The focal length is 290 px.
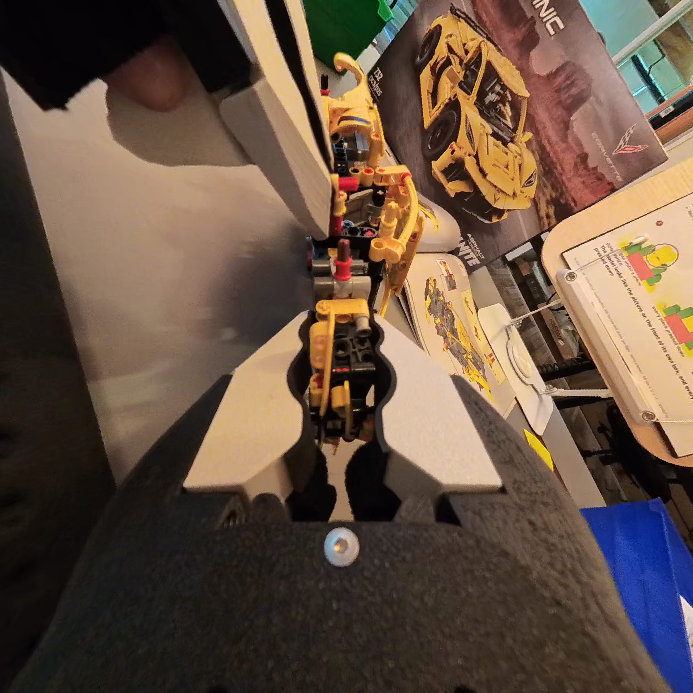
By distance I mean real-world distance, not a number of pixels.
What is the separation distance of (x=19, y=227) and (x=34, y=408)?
0.265 feet

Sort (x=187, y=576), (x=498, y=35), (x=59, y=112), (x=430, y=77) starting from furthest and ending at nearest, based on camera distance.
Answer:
1. (x=430, y=77)
2. (x=498, y=35)
3. (x=59, y=112)
4. (x=187, y=576)

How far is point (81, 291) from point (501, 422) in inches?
7.63

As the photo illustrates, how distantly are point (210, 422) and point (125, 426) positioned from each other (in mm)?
93

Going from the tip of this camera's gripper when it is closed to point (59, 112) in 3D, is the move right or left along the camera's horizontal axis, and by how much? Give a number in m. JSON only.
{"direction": "left", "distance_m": 0.168}

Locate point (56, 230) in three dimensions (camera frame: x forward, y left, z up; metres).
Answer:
(0.149, 0.149, 0.059)

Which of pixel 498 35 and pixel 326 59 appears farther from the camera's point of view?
pixel 326 59

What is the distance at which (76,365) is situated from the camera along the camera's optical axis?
12.7 centimetres

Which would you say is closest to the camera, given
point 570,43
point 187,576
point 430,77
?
point 187,576

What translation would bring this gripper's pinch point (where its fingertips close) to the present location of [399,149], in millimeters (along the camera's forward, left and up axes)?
(350, -93, 325)

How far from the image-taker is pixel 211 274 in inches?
7.77

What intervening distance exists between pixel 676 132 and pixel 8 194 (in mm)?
2866

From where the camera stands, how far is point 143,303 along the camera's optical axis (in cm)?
16.3

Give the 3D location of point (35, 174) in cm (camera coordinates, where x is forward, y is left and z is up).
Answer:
(15.2, 16.2, 9.0)

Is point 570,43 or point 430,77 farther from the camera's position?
point 430,77

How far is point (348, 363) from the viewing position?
11.0 centimetres

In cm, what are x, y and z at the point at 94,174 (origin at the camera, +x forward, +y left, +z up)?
(17.1, 14.9, 10.1)

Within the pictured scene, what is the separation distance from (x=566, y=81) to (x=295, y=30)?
18.50 inches

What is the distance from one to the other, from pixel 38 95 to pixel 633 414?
537 mm

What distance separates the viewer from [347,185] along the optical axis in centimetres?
12.0

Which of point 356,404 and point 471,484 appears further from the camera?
point 356,404

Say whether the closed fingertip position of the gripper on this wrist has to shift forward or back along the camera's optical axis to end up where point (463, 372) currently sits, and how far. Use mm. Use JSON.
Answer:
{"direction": "forward", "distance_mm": 225}

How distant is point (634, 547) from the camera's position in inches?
13.23

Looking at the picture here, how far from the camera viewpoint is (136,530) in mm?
56

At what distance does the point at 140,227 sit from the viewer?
17.8 cm

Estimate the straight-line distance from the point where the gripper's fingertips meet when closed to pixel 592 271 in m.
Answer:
0.403

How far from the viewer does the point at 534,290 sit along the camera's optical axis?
3489 millimetres
